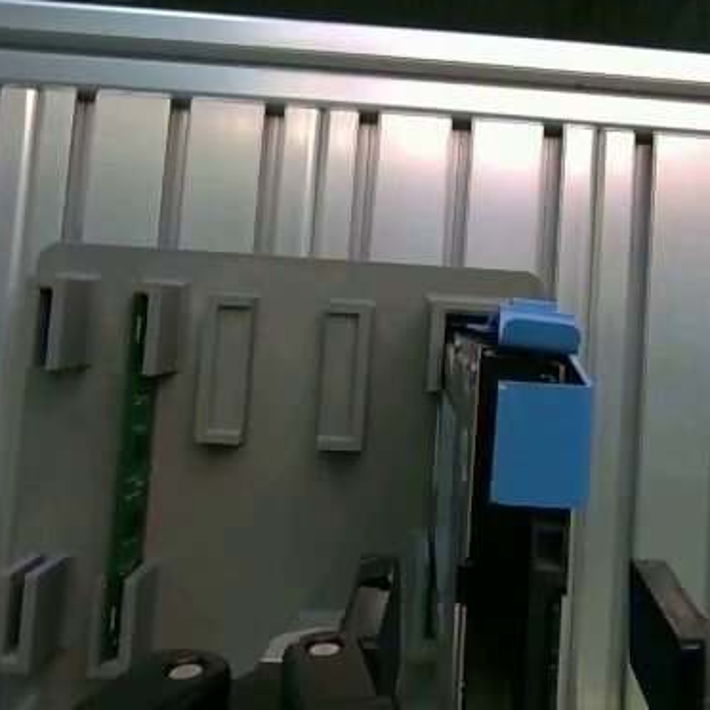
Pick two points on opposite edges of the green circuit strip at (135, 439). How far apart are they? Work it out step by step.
Actual size ≈ 12.9 cm
Edges: (115, 656), (148, 305)
Size in the image = sqrt((148 - 115)^2 + (656 - 305)^2) = 353 px
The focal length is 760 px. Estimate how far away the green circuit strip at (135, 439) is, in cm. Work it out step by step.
Distance from the camera = focal length * actual size / size in the image = 760 * 12.9 / 353 = 27.8 cm
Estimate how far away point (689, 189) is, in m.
0.326
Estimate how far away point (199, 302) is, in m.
0.299
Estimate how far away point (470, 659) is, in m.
0.161
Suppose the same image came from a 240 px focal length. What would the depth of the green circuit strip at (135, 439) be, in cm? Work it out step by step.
Distance from the camera = focal length * actual size / size in the image = 240 * 12.9 / 353 = 8.8 cm
